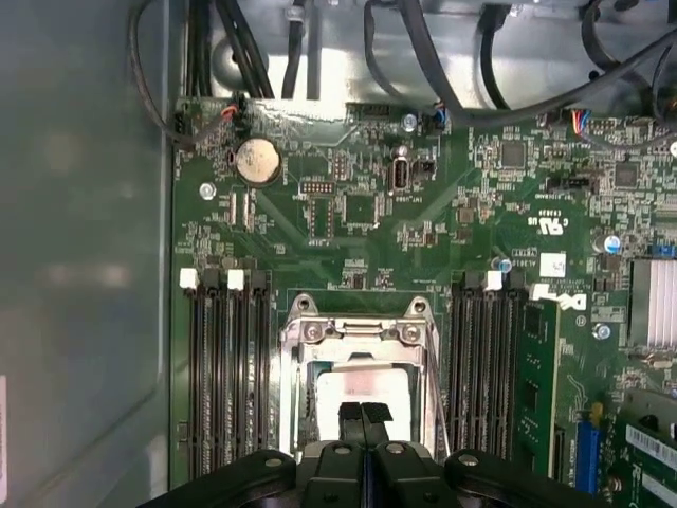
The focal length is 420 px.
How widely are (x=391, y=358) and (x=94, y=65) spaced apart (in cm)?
16.5

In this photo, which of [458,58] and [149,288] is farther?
[458,58]

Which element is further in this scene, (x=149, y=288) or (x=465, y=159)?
(x=465, y=159)

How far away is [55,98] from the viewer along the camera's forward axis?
113 millimetres

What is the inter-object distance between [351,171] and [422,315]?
3.08 inches

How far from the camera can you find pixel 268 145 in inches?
7.68

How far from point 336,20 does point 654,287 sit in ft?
0.676

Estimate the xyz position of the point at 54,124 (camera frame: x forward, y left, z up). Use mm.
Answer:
(113, 77, 37)

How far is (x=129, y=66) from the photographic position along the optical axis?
157 millimetres

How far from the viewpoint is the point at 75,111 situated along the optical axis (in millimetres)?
123

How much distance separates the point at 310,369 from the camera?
0.200m

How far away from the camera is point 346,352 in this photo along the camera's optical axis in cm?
19.9

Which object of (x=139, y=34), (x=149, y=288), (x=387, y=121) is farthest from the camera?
(x=387, y=121)

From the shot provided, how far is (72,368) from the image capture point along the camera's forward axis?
0.126 metres

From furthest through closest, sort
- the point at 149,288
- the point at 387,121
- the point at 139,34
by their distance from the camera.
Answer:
the point at 387,121
the point at 149,288
the point at 139,34

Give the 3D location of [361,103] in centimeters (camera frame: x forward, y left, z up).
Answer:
(20.3, -1.2, 7.6)

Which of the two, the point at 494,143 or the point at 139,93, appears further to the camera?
the point at 494,143

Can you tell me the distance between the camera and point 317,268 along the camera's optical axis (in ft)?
0.670

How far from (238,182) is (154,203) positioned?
0.128ft

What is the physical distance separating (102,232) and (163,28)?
0.106 m

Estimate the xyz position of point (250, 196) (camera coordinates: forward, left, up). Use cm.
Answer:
(20.2, 4.2, 3.1)

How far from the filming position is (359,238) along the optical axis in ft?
0.672
